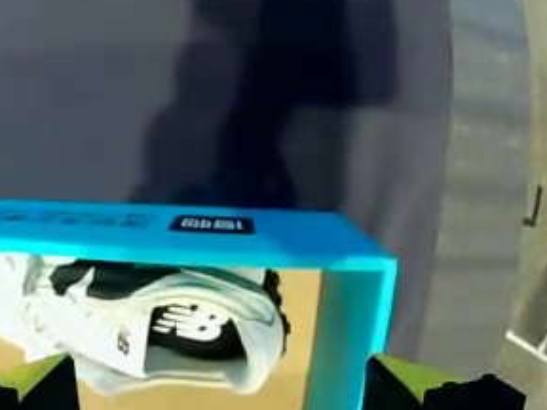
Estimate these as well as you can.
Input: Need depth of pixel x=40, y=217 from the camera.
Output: 10.2 inches
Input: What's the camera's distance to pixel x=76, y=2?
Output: 11.8 inches
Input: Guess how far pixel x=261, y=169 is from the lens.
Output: 13.5 inches
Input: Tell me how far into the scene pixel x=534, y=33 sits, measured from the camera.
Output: 43.4 inches
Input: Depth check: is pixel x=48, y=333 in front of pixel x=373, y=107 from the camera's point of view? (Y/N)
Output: Y
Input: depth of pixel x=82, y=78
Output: 12.3 inches
